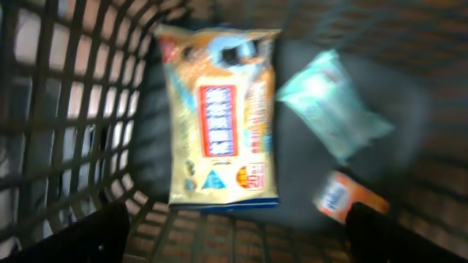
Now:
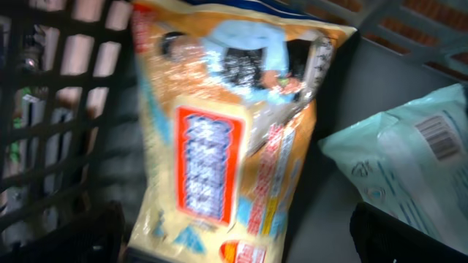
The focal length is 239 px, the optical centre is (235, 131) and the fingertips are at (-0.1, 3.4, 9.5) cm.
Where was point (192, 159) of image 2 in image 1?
[211, 116]
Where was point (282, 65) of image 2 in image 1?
[248, 52]
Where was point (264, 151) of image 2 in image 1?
[250, 98]
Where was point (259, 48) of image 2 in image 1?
[235, 46]
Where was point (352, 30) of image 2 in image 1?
[279, 30]
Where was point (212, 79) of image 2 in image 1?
[215, 66]
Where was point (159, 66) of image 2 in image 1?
[183, 66]
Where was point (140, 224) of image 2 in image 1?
[175, 185]
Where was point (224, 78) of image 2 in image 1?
[221, 64]
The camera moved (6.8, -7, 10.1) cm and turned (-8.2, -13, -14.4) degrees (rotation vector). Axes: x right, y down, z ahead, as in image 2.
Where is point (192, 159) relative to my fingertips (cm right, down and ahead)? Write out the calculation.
Match in image 1: (211, 116)
Lens distortion: small
With the camera's turn undone = (211, 116) rotated by (8.2, 13, 14.4) degrees = (274, 82)
Disparity in x = 274 - 192 = 82 px
Pixels from centre = 274 - 235 = 39 px
Depth = (focal length × move right - pixels from centre × move ahead) / disparity = (239 × 6.8 - 39 × 10.1) / 82 = (1625.2 - 393.9) / 82 = 1231.3 / 82 = 15.0 cm
Right of the camera = (x - centre x) × depth / focal length = (192 - 235) × 15.0 / 239 = -2.7 cm
Down from the camera = (y - centre y) × depth / focal length = (159 - 131) × 15.0 / 239 = 1.8 cm
From the fingertips = (right, down, depth) - fingertips = (-2.7, 1.8, 15.0) - (-0.1, 3.4, 9.5) = (-2.6, -1.6, 5.5) cm
Between the fingers? no
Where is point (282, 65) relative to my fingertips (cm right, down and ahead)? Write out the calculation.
Match in image 1: (248, 52)
Lens distortion: small
With the camera's turn undone = (248, 52) rotated by (8.2, 13, 14.4) degrees = (333, 21)
Disparity in x = 333 - 282 = 51 px
Pixels from centre = 333 - 235 = 98 px
Depth = (focal length × move right - pixels from centre × move ahead) / disparity = (239 × 6.8 - 98 × 10.1) / 51 = (1625.2 - 989.8) / 51 = 635.4 / 51 = 12.5 cm
Right of the camera = (x - centre x) × depth / focal length = (282 - 235) × 12.5 / 239 = 2.5 cm
Down from the camera = (y - centre y) × depth / focal length = (65 - 131) × 12.5 / 239 = -3.5 cm
From the fingertips = (right, down, depth) - fingertips = (2.5, -3.5, 12.5) - (-0.1, 3.4, 9.5) = (2.6, -6.9, 3.0) cm
Between the fingers? no
